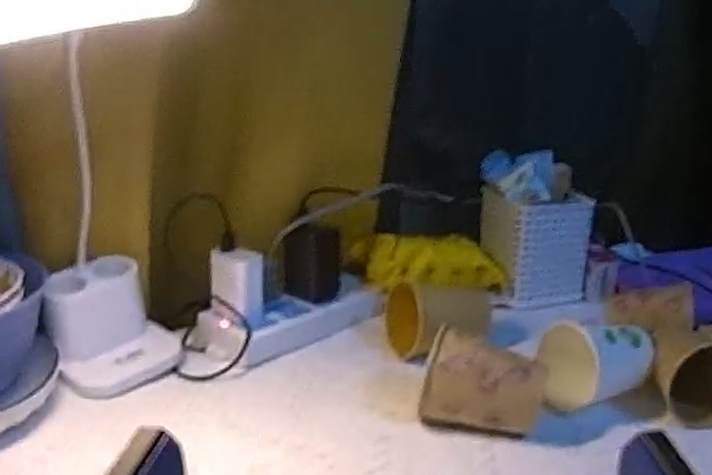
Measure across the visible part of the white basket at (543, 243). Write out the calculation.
Physical size ~ 11.5 cm
Opposite edges: (482, 245), (587, 253)
Size in pixels = sqrt((587 - 482)**2 + (253 - 245)**2) = 105 px
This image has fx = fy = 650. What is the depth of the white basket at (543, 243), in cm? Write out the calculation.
Depth = focal length * physical size / size in pixels = 650 * 11.5 / 105 = 71.2 cm
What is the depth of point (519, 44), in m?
0.88
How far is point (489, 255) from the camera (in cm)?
70.9
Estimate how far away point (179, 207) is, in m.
0.52
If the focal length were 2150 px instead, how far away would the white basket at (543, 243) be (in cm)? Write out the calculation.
Depth = focal length * physical size / size in pixels = 2150 * 11.5 / 105 = 235.5 cm
